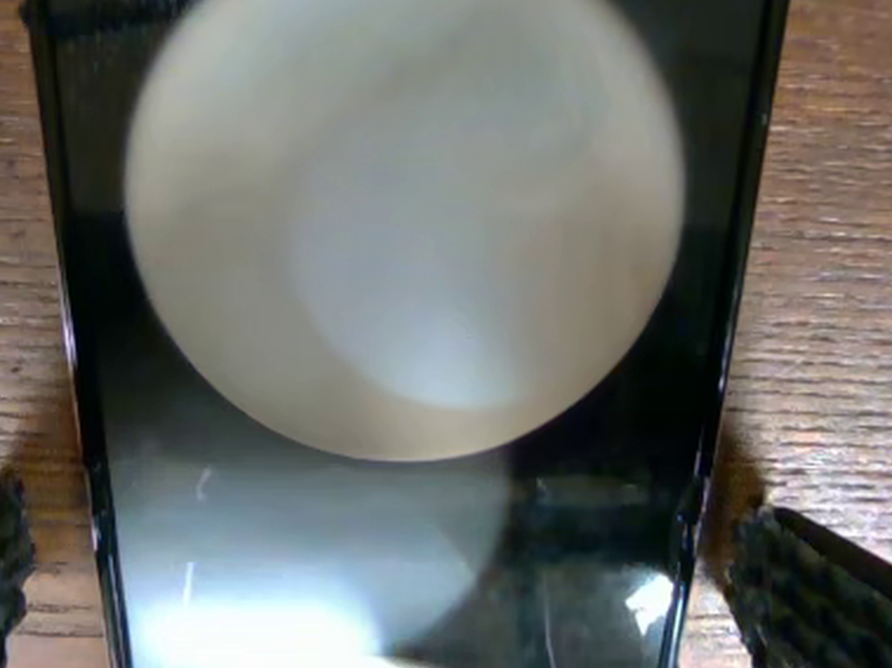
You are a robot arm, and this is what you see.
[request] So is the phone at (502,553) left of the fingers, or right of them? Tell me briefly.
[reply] Hmm, right.
